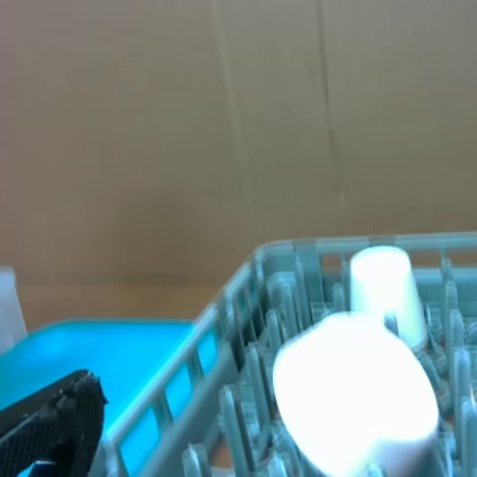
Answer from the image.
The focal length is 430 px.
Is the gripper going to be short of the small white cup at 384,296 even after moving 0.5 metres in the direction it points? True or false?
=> False.
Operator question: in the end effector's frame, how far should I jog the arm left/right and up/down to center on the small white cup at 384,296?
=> 7.3 centimetres to the right, 14.4 centimetres down.
